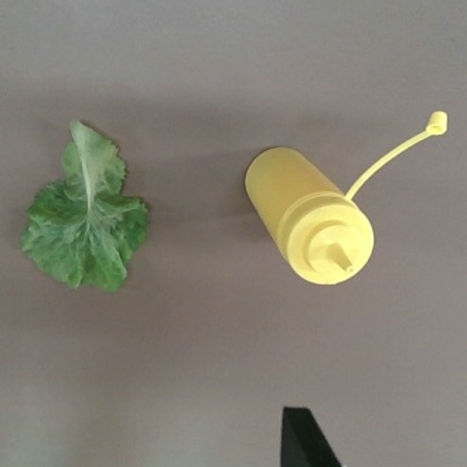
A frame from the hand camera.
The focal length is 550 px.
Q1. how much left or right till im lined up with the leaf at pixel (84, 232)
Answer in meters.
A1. Best guess: 0.061 meters left.

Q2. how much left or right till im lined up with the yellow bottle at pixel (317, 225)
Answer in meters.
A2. Best guess: 0.119 meters right.

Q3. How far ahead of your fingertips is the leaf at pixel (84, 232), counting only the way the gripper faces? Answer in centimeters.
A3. 37.0 centimeters more.

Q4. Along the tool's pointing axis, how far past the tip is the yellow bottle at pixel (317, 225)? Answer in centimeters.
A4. Still 21.4 centimeters.

